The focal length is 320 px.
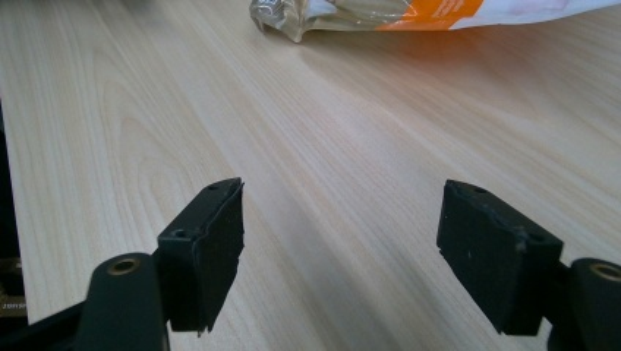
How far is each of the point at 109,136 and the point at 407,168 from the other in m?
0.17

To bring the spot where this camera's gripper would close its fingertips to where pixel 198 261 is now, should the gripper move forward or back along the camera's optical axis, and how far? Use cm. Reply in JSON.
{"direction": "back", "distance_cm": 4.7}

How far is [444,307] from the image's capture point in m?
0.12

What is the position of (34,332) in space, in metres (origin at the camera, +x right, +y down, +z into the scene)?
(-0.049, 0.028, 0.056)

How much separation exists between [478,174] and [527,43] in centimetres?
9.3

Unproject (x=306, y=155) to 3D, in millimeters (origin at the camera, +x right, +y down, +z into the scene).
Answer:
(-2, -10, 157)

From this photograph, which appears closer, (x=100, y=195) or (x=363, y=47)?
(x=100, y=195)

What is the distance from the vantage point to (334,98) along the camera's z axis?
0.17 m

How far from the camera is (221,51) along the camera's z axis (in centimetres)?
20.9

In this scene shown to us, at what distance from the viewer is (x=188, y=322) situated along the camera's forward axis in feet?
0.22

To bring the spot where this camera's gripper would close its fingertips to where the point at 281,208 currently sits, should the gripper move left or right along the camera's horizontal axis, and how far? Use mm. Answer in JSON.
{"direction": "left", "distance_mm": 22}

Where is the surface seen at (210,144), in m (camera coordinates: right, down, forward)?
(-0.053, -0.017, 0.170)

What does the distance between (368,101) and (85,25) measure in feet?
0.79

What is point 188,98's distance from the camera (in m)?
0.19

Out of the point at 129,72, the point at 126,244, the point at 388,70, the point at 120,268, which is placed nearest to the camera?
the point at 120,268

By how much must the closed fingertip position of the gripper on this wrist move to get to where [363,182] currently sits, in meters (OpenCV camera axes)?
(0.016, -0.003, 0.032)

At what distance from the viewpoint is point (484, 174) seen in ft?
0.45

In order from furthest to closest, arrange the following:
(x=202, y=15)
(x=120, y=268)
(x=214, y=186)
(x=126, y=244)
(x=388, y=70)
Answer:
(x=202, y=15) > (x=388, y=70) > (x=126, y=244) > (x=214, y=186) > (x=120, y=268)

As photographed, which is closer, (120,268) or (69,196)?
(120,268)

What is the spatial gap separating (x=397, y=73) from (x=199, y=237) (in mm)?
148

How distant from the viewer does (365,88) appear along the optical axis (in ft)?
0.57

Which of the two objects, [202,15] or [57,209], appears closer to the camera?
[57,209]

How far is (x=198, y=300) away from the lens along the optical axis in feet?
0.22

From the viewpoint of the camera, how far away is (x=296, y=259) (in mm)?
131

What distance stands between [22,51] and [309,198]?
26.7cm

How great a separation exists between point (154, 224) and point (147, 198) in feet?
0.05

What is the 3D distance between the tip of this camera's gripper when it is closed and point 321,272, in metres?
0.04
